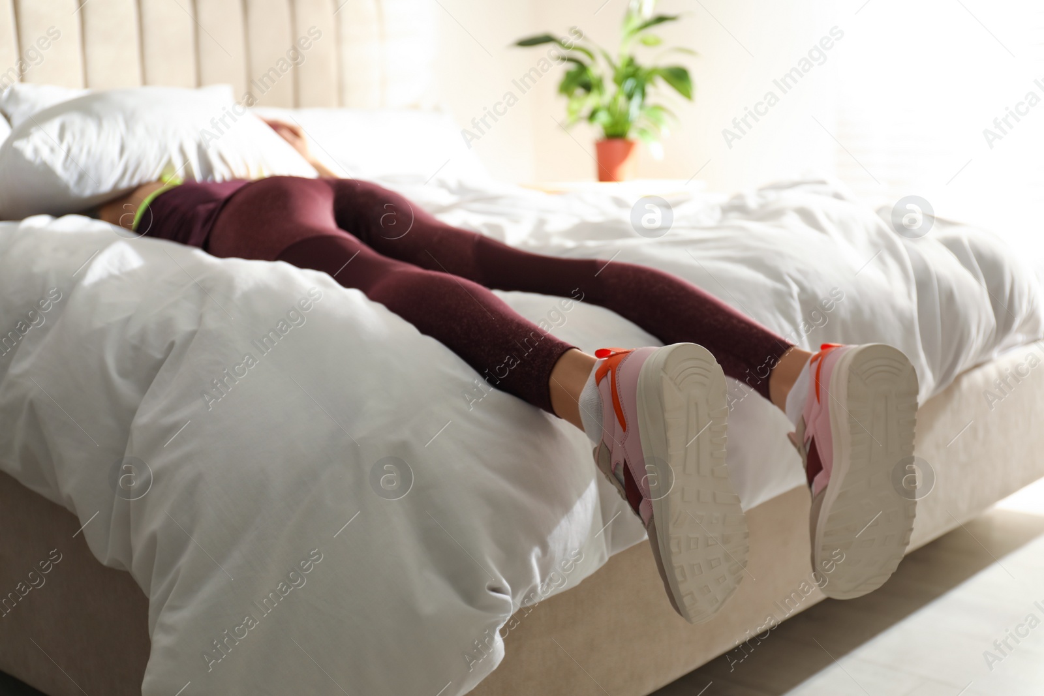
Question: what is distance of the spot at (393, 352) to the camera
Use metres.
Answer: 1.49

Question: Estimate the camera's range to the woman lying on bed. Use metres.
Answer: 1.44

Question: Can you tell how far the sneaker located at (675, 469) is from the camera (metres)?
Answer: 1.39

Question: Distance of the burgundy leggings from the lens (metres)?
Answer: 1.85

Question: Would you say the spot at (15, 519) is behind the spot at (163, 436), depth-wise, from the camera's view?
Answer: Yes.

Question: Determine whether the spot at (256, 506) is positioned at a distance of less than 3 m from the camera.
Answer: Yes.

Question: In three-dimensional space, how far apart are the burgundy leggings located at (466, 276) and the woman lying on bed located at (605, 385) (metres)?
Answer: 0.46

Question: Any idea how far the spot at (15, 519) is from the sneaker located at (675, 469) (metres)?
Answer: 0.98

